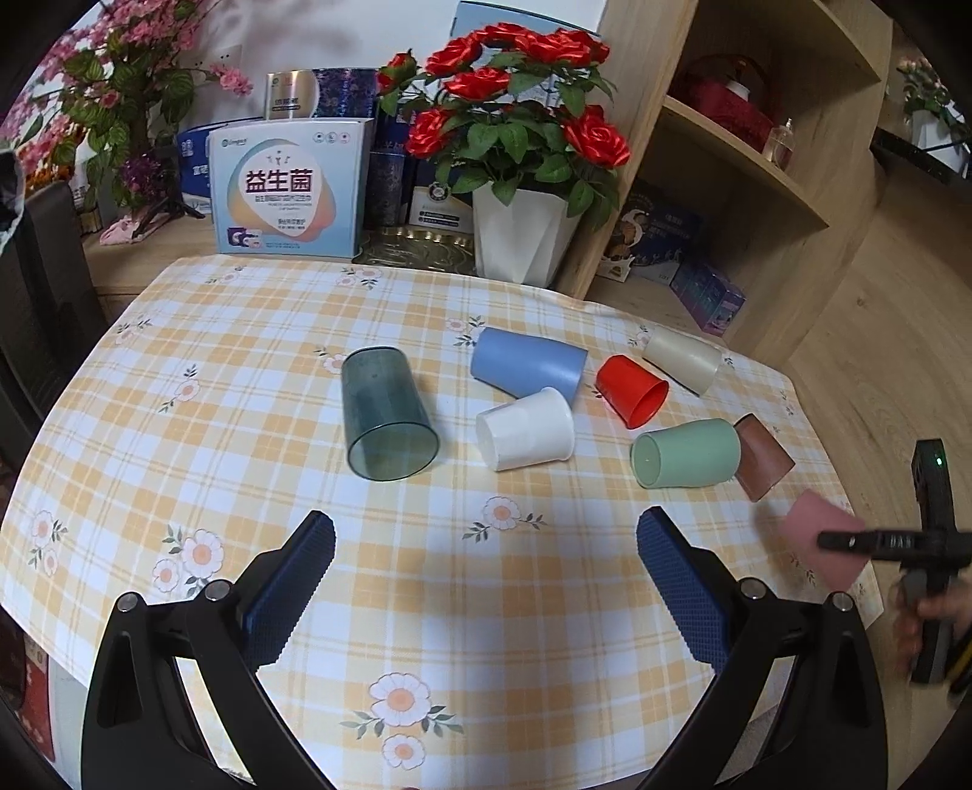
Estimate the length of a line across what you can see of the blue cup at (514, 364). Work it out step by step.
Actual size ≈ 10.5 cm
Endpoints: (473, 356), (581, 378)
Size in pixels = sqrt((581 - 473)^2 + (378 - 356)^2) = 110 px
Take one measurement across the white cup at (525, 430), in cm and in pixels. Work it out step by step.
Actual size ≈ 5.5 cm
Endpoints: (520, 399), (531, 465)
Size in pixels = sqrt((531 - 520)^2 + (465 - 399)^2) = 67 px
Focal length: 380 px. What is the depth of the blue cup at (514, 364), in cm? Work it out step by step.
Distance = focal length * actual size / size in pixels = 380 * 10.5 / 110 = 36.3 cm
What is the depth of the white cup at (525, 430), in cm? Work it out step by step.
Distance = focal length * actual size / size in pixels = 380 * 5.5 / 67 = 31.2 cm
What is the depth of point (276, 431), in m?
0.292
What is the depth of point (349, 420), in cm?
26.0
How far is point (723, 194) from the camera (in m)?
0.677
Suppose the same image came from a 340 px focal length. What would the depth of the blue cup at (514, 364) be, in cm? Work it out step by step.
Distance = focal length * actual size / size in pixels = 340 * 10.5 / 110 = 32.5 cm
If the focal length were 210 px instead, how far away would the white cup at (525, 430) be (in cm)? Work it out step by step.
Distance = focal length * actual size / size in pixels = 210 * 5.5 / 67 = 17.2 cm
